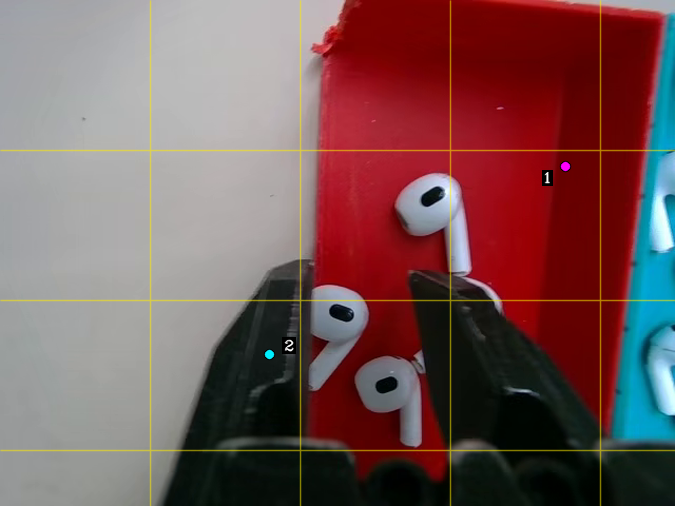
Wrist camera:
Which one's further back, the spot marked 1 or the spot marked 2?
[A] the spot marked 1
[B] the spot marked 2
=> [A] the spot marked 1
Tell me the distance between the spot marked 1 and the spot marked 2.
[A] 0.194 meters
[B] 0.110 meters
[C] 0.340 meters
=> [B] 0.110 meters
